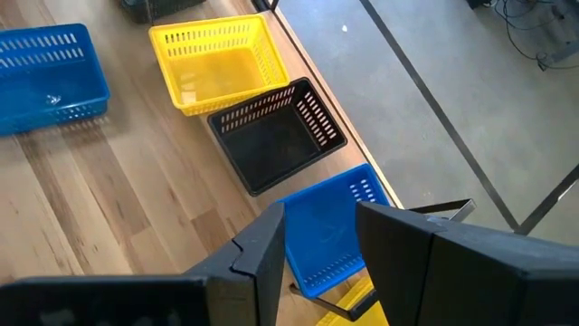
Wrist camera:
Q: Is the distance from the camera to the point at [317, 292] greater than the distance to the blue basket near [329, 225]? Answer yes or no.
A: no
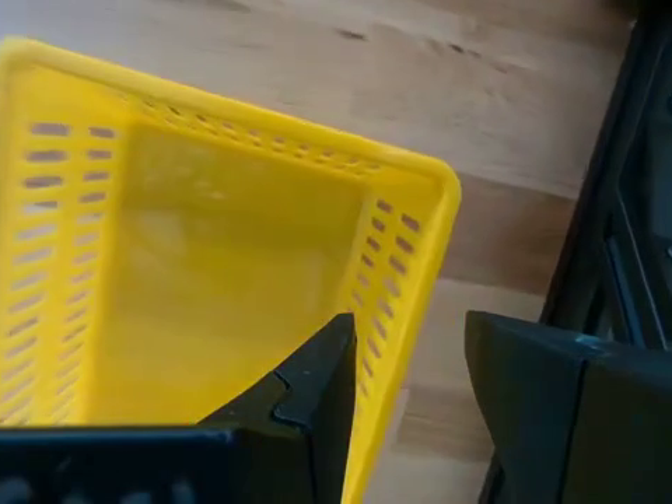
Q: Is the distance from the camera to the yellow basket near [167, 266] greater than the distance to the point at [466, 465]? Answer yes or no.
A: no
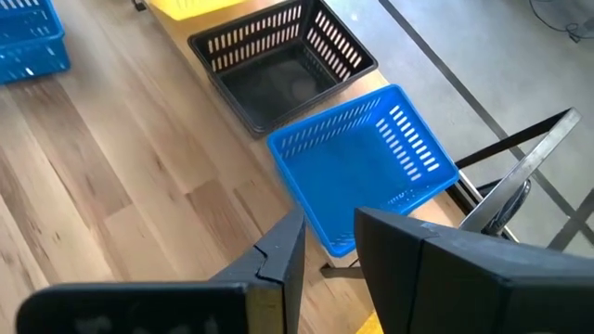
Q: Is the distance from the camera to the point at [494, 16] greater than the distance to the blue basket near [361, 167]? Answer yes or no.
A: yes
